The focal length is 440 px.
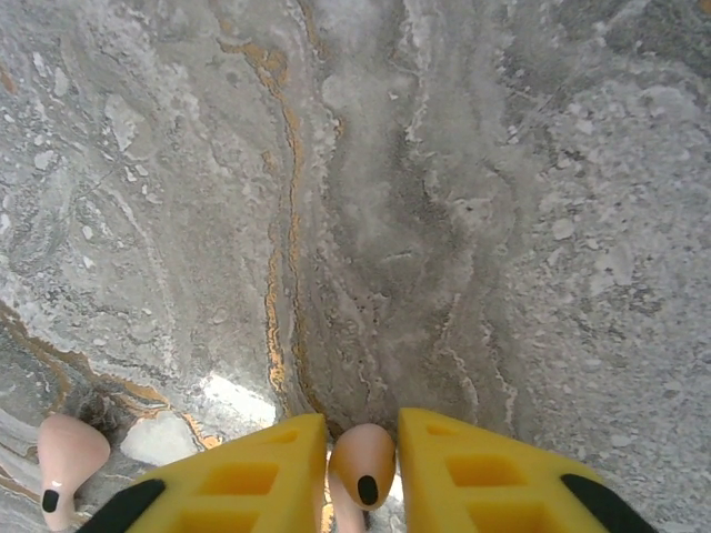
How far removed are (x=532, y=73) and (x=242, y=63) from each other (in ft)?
0.182

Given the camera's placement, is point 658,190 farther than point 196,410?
No

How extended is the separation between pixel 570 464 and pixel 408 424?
2.8 cm

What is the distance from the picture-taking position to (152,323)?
9.9 cm

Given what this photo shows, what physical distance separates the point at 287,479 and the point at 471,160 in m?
0.064

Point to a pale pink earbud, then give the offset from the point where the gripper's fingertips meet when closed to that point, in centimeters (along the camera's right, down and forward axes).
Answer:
[362, 464], offset (0.0, 0.4, -0.7)

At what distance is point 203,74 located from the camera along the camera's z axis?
8.7cm

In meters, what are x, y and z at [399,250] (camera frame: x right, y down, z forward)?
(0.009, -0.003, 0.088)

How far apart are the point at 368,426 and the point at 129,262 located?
64 mm

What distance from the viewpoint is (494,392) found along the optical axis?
0.090m

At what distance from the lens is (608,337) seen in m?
0.085

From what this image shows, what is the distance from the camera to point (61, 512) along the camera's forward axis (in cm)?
10.3

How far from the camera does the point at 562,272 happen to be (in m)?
0.084

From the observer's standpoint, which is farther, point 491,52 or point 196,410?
point 196,410

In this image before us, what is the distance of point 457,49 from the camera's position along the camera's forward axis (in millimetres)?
80

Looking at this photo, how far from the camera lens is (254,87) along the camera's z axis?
0.086m

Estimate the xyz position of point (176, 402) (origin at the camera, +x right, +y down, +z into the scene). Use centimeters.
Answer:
(-4.3, 3.2, 10.2)
